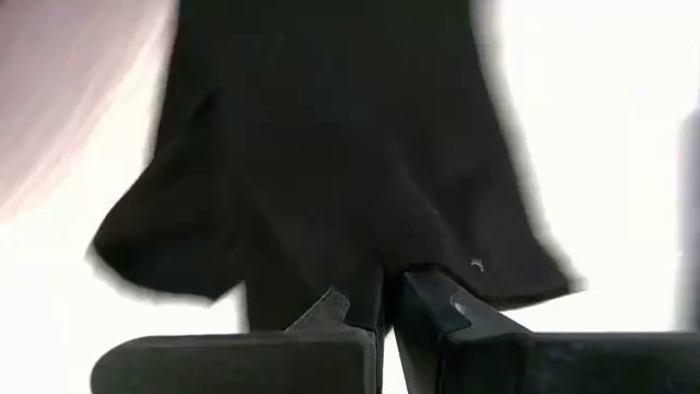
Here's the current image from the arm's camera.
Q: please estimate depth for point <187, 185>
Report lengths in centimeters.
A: 22.5 cm
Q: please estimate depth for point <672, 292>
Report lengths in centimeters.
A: 29.4 cm
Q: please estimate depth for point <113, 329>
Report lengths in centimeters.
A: 20.6 cm
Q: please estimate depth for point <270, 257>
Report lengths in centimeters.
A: 22.5 cm
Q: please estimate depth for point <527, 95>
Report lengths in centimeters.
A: 30.2 cm
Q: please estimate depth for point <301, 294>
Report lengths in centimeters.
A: 22.3 cm
